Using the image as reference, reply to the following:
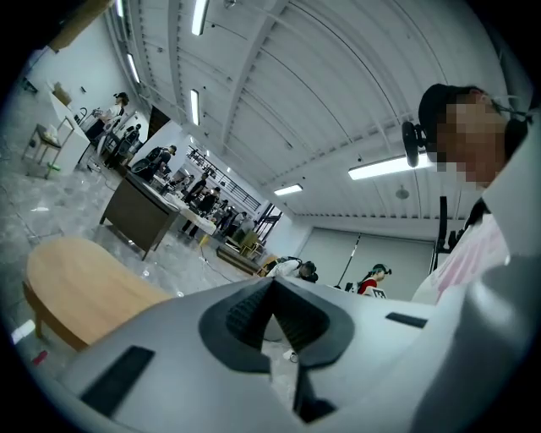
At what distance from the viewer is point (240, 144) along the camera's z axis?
285.2 centimetres

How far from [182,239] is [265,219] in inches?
113.45

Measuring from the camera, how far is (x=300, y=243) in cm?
368.9

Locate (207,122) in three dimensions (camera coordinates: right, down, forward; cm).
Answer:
(-159.9, -235.9, 257.3)

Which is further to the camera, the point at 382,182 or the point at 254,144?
the point at 254,144

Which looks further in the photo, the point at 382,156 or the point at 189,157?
the point at 189,157

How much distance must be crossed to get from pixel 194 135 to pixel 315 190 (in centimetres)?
365.1

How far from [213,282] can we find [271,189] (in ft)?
9.961

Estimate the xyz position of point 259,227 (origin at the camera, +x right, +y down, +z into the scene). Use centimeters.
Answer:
(-44.7, 45.5, 469.0)

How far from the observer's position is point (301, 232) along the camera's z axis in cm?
389.1

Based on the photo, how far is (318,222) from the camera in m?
3.570

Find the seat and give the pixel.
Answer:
(76,287)

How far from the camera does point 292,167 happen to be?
8.582ft

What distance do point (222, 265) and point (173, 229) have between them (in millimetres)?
1443

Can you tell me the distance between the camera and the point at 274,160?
2.743 meters

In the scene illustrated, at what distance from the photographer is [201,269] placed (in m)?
1.913

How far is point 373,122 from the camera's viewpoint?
39.52 inches
